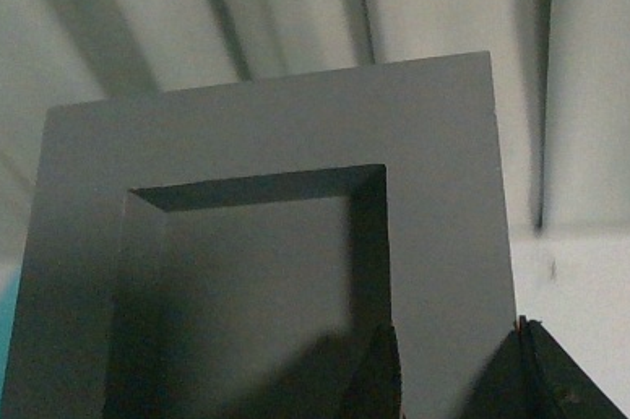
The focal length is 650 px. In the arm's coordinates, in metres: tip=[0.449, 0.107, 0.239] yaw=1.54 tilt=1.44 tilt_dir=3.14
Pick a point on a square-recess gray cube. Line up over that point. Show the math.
Square-recess gray cube: pixel (250, 317)
Spot straight below the gripper: (429, 339)
Offset right in the picture ≈ -0.031 m
Offset up in the picture ≈ 0.011 m
Picture right, in the arm's axes = (cos(yaw), sin(yaw)) = (cos(1.54), sin(1.54)) = (0.031, 1.000)
Picture up, in the arm's axes = (-sin(yaw), cos(yaw)) = (-1.000, 0.031)
Move = offset right × picture right + offset up × picture up = -0.031 × (0.031, 1.000) + 0.011 × (-1.000, 0.031) = (-0.012, -0.031) m
Goal = tip + move = (0.449, 0.107) + (-0.012, -0.031) = (0.437, 0.076) m
Distance to move = √((-0.012)² + (-0.031)²) = 0.033 m
Lined up before the move (within 0.02 m)? 0.033 ≥ 0.02, so no
